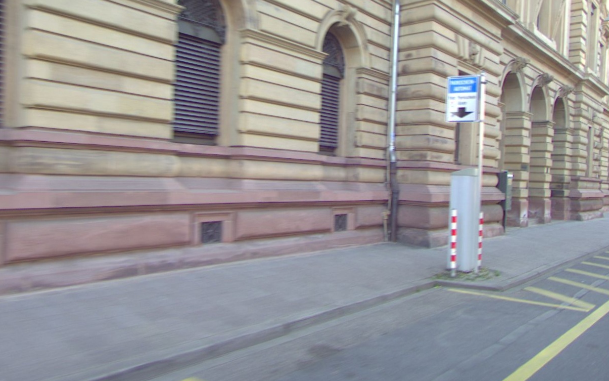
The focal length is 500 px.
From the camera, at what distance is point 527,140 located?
668 inches

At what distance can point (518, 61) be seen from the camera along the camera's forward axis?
52.2 ft

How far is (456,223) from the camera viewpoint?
8390 mm

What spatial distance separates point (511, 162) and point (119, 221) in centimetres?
1441

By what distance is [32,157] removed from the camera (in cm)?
524

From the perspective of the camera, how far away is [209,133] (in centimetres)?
813

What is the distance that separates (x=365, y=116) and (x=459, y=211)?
3.22m

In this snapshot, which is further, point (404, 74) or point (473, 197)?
point (473, 197)

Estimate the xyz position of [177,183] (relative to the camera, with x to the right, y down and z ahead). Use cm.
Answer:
(-177, -9, 683)

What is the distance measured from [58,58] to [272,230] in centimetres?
418

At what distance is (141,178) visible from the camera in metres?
6.39

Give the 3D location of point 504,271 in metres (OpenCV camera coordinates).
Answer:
(3.30, 1.31, 8.93)

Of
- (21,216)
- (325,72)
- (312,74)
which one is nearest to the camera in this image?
(21,216)

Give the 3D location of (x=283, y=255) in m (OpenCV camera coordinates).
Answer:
(-0.36, 1.03, 8.26)

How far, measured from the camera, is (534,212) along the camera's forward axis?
19.4 meters

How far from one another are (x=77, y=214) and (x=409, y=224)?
24.7ft

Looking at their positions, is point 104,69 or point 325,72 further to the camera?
point 325,72

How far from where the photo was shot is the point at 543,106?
19230mm

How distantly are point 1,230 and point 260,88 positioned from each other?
449 centimetres

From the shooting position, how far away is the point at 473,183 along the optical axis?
502 inches

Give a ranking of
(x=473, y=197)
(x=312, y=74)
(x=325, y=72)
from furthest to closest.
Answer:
(x=473, y=197) > (x=325, y=72) > (x=312, y=74)

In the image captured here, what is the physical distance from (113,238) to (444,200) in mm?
7728

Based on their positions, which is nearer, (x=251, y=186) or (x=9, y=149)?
(x=9, y=149)
